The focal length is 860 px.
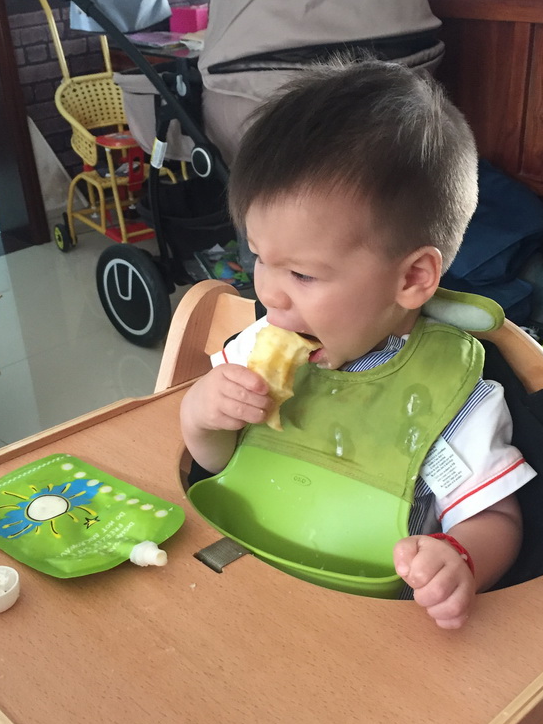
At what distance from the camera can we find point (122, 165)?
11.8 ft

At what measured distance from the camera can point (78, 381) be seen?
102 inches

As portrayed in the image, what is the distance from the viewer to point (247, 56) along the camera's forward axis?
2288 millimetres

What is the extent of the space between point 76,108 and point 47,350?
1.25 meters

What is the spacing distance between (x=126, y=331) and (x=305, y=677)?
2276 millimetres

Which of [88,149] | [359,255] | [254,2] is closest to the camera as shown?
[359,255]

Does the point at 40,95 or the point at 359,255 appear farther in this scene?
the point at 40,95

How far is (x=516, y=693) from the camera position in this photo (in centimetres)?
62

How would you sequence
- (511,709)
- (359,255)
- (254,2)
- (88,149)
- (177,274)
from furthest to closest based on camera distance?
(88,149)
(177,274)
(254,2)
(359,255)
(511,709)

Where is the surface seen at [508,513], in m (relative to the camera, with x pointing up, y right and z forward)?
(-0.15, 0.23, 0.85)

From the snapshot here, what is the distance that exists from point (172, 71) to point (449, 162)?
75.3 inches

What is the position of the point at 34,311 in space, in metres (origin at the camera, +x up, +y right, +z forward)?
(0.18, -0.85, 3.09)

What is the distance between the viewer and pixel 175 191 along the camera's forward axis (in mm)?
2829

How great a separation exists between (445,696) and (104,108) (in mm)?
3427

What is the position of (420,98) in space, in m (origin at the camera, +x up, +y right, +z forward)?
(0.26, 0.15, 0.87)

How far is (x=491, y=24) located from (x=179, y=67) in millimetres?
879

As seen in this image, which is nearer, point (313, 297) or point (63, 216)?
point (313, 297)

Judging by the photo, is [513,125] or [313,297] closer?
[313,297]

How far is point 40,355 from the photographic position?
9.08ft

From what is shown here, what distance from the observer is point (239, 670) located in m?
0.64

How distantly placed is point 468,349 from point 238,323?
285mm

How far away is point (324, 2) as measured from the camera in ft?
7.24

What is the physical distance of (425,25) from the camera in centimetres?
228
